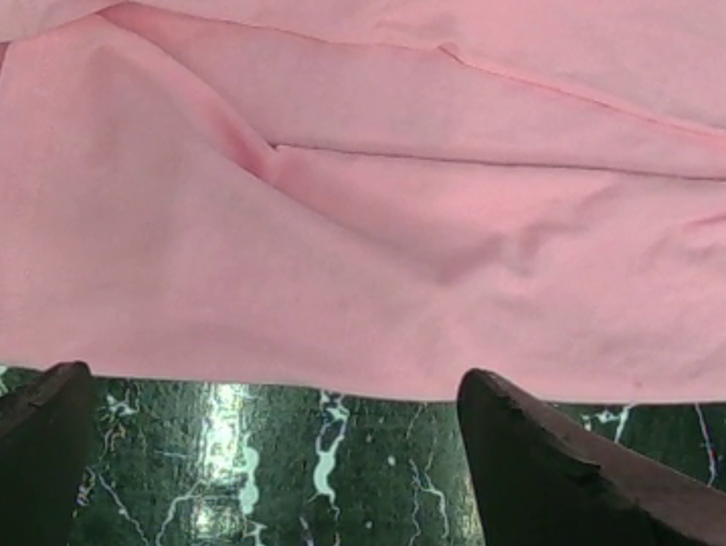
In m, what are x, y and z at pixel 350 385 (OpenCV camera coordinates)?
(-0.006, 0.046, 0.325)

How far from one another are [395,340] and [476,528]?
104mm

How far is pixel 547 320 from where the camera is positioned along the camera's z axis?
0.357 metres

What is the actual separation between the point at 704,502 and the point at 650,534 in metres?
0.014

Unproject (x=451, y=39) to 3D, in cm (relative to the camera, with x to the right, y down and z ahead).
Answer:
(3.7, -9.8, 33.7)

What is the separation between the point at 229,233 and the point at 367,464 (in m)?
0.119

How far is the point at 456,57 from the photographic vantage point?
340mm

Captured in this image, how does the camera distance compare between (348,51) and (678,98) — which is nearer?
(348,51)

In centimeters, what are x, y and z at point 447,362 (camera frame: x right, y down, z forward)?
(3.5, 3.8, 33.6)

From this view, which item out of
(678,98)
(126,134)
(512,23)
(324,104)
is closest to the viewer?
(126,134)

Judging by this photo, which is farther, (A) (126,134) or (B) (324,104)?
(B) (324,104)

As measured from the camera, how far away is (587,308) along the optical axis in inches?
14.41

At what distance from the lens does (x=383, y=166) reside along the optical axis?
1.078ft

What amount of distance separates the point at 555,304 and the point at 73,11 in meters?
0.232

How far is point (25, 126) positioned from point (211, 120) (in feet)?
0.223

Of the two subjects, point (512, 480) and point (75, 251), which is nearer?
point (512, 480)

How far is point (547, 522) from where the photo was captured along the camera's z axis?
107 mm

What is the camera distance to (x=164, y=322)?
299mm

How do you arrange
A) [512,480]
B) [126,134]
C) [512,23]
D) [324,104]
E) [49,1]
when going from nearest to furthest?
1. [512,480]
2. [49,1]
3. [126,134]
4. [324,104]
5. [512,23]

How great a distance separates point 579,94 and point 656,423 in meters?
0.163

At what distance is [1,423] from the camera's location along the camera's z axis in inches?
4.12

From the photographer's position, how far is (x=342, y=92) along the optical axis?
1.059ft

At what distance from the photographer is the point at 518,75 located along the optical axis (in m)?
0.349
